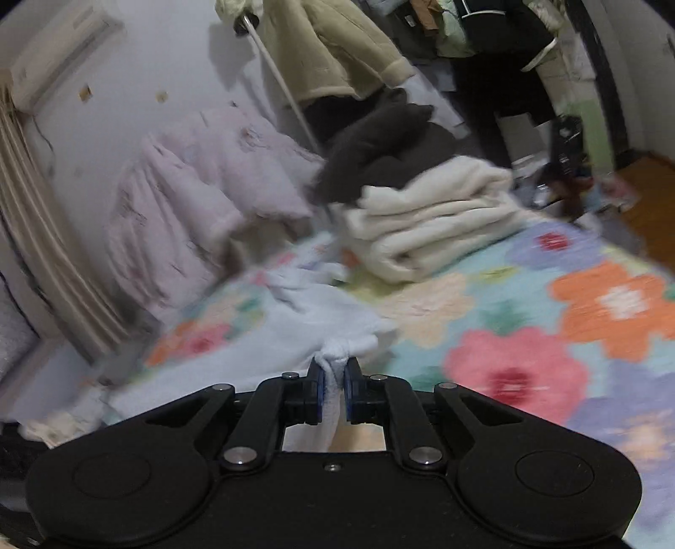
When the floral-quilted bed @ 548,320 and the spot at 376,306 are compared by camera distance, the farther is the spot at 376,306.
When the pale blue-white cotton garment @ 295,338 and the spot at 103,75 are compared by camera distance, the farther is the spot at 103,75.
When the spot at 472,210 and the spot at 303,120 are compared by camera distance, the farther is the spot at 303,120.
